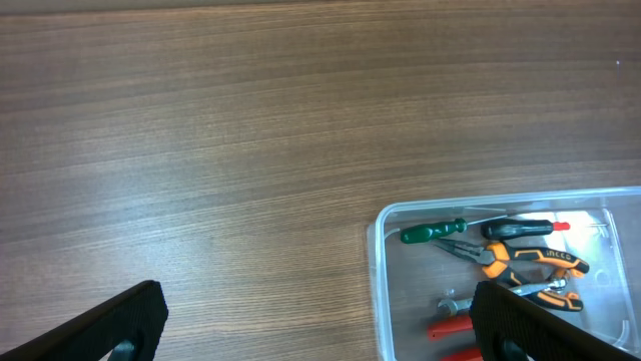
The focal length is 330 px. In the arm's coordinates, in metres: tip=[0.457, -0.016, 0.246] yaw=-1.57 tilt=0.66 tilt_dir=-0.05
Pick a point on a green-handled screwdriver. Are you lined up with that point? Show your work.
Green-handled screwdriver: pixel (424, 232)
Spot straight below the gripper: (309, 262)
Error right in the picture ≈ 0.119 m
Error up in the picture ≈ 0.033 m
Picture right, in the arm's axes = (cos(yaw), sin(yaw)) = (cos(-1.57), sin(-1.57)) = (0.001, -1.000)
Picture up, in the arm's axes = (-sin(yaw), cos(yaw)) = (1.000, 0.001)
Move = error right * picture right + error up * picture up = 0.119 * (0.001, -1.000) + 0.033 * (1.000, 0.001) = (0.033, -0.119) m
New position = tip + move = (0.457, -0.016) + (0.033, -0.119) = (0.490, -0.135) m
Distance to move = sqrt(0.033^2 + (-0.119)^2) = 0.123 m
Lined up (within 0.02 m)? 0.123 >= 0.02, so no
